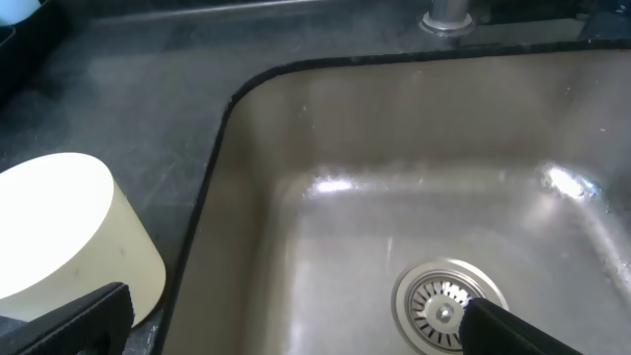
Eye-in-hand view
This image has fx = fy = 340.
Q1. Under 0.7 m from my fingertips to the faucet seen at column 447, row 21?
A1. Yes

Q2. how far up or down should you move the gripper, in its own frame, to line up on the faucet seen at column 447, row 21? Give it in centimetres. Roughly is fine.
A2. 6 cm up

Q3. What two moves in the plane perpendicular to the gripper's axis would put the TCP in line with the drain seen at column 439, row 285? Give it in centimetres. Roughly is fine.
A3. 16 cm to the right, 20 cm down

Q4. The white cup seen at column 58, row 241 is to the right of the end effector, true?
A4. No

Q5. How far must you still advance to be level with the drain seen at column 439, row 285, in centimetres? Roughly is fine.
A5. 22 cm

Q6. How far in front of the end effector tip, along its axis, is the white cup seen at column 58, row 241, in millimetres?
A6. 37 mm

